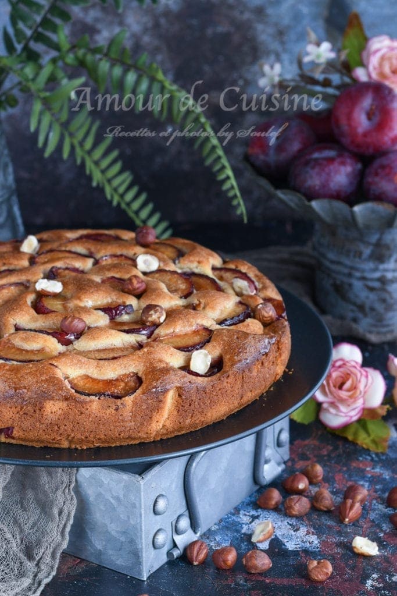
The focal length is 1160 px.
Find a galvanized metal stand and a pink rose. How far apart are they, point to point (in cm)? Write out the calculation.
Galvanized metal stand: at (168, 501), depth ≈ 72.1 cm
Pink rose: at (348, 388), depth ≈ 83.7 cm
Offset in the image plane ≈ 14.1 cm
Depth offset = 83.7 - 72.1 = 11.6 cm
Total distance = √(offset in the image plane² + depth offset²) = √(14.1² + 11.6²) = 18.3 cm
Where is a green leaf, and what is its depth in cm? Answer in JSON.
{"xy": [367, 433], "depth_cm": 84.5}
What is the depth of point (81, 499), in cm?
72.2
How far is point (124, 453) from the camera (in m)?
0.688
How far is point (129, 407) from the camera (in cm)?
69.4
